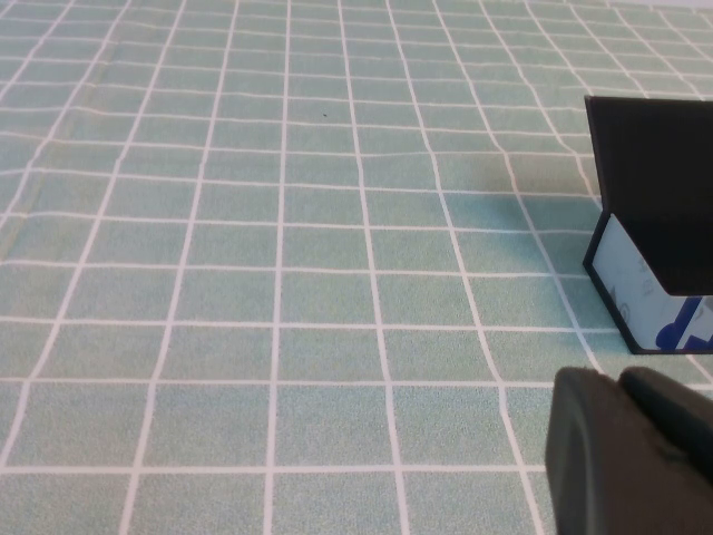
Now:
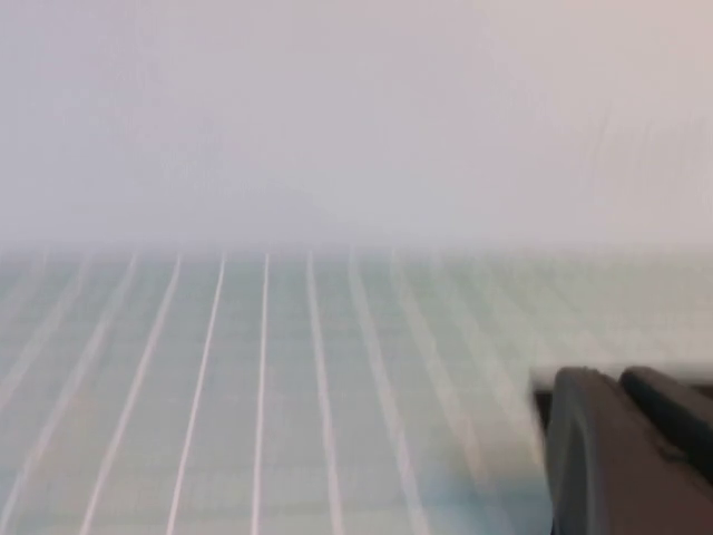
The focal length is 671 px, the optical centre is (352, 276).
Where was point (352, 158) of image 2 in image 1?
out of view
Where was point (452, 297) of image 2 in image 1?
[508, 24]
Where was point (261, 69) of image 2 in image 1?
out of view
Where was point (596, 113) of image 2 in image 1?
out of view
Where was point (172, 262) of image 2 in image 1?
out of view
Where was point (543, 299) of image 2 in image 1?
[610, 33]
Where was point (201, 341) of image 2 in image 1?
[226, 48]
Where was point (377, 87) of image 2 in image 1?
out of view
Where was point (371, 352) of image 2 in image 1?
[413, 75]
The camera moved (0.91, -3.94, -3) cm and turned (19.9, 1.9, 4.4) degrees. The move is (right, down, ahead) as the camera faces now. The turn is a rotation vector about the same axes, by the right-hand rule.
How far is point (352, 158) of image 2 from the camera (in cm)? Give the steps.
Same point in image 1: out of view, so can't triangulate
Depth ≈ 77.9 cm
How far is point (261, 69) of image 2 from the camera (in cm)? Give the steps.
Same point in image 1: out of view, so can't triangulate
Depth ≈ 72.5 cm
